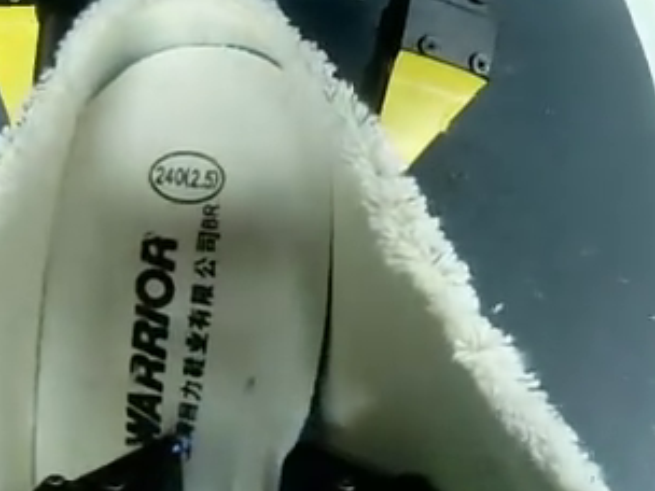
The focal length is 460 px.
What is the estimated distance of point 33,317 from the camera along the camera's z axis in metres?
0.088

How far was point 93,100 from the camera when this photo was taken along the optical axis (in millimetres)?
94

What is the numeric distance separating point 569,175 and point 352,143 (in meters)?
0.098

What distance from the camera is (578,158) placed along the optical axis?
0.137 meters

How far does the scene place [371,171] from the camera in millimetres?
75

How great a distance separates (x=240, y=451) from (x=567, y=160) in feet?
0.439

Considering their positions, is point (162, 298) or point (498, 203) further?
point (498, 203)

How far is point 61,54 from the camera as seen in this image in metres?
0.074

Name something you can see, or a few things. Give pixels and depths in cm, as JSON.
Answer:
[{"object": "white insole", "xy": [186, 291], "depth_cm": 9.9}]

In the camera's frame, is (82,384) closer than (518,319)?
Yes

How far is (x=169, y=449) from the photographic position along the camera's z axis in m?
0.093

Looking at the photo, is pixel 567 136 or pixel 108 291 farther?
pixel 567 136

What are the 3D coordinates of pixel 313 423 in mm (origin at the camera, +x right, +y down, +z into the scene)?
(-2, 43, 104)

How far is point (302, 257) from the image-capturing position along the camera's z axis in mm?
98

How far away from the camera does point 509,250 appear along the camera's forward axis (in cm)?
12.9

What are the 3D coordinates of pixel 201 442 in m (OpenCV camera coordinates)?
(-0.029, 0.047, 0.099)

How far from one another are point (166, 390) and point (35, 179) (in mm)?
57

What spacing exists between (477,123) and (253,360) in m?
0.096
